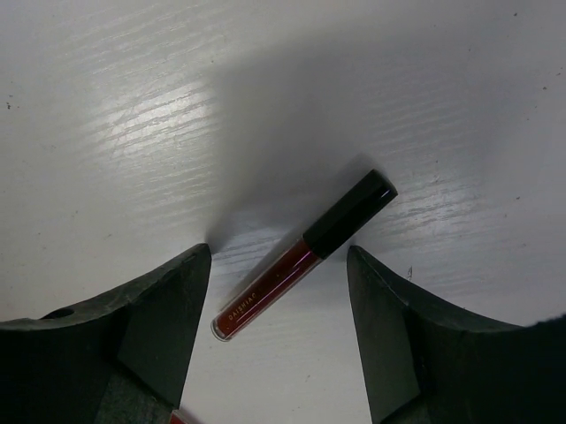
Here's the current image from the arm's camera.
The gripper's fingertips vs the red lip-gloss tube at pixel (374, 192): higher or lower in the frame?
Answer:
Lower.
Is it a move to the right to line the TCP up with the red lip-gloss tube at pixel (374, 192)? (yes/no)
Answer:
Yes.
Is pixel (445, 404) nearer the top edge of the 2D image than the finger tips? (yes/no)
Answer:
No.
